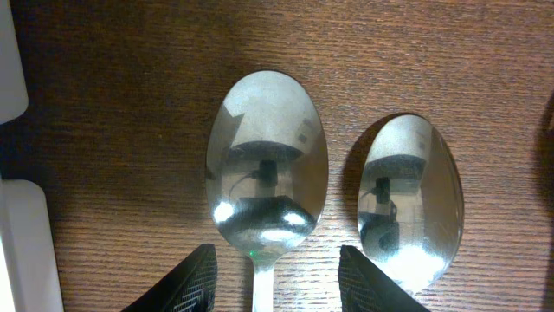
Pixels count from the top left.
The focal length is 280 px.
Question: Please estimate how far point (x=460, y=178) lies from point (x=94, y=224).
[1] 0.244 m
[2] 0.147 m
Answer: [2] 0.147 m

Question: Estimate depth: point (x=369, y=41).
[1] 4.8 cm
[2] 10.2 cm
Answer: [2] 10.2 cm

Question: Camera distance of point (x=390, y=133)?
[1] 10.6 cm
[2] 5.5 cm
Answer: [1] 10.6 cm

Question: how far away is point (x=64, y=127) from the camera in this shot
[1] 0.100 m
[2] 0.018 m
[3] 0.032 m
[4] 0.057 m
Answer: [1] 0.100 m

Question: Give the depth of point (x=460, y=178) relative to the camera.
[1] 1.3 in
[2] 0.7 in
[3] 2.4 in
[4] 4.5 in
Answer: [4] 4.5 in

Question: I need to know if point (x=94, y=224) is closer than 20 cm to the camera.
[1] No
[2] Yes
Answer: [2] Yes

